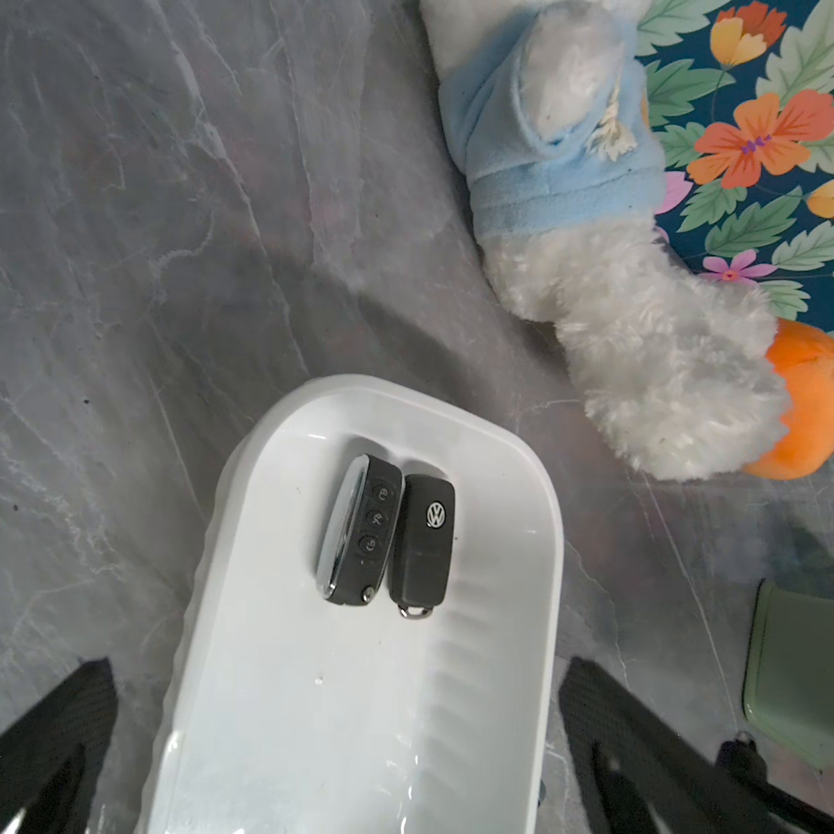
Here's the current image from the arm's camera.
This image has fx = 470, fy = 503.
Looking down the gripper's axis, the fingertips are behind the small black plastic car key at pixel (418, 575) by 116 millimeters.
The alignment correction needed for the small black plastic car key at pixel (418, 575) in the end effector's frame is 36 millimeters right and 85 millimeters down.
